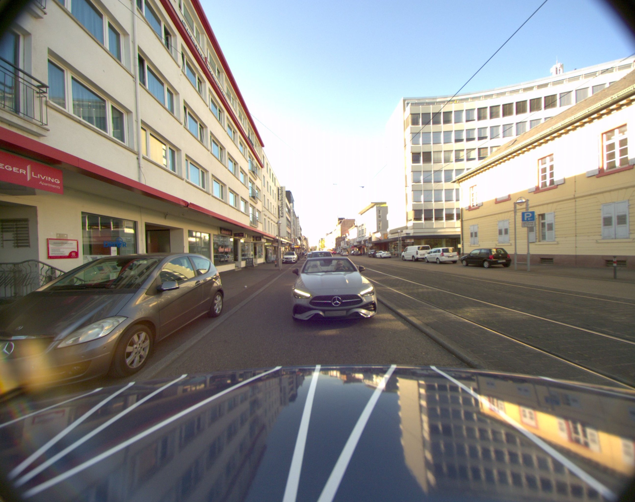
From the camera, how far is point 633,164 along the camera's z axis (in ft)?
37.4

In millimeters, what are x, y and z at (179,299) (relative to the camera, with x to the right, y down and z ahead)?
(-2468, 814, 3943)

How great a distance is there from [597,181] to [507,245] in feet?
23.1

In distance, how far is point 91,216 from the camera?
654cm

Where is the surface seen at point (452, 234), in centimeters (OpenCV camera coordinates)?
(2136, -298, 3572)

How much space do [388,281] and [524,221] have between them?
388 inches

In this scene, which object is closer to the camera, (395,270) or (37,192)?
(37,192)

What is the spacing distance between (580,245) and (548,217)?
2666 millimetres

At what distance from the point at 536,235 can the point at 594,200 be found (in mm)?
3801

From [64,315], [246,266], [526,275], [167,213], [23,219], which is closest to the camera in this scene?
[64,315]

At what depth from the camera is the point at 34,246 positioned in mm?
5207

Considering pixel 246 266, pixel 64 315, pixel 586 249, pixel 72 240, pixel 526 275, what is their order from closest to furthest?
1. pixel 64 315
2. pixel 72 240
3. pixel 526 275
4. pixel 586 249
5. pixel 246 266

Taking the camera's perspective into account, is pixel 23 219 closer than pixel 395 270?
Yes

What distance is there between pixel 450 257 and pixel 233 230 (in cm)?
1971

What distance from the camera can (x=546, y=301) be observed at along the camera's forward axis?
628 centimetres

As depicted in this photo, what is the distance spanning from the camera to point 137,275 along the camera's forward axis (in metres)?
4.37

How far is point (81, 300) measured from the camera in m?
3.04

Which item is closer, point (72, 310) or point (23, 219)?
point (72, 310)

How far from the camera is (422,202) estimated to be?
37242 millimetres

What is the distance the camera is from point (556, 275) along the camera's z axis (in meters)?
11.9

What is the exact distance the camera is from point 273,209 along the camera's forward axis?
37634 mm

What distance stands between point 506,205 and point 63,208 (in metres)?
26.3

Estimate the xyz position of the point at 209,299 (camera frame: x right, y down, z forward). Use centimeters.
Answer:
(-247, 104, 506)
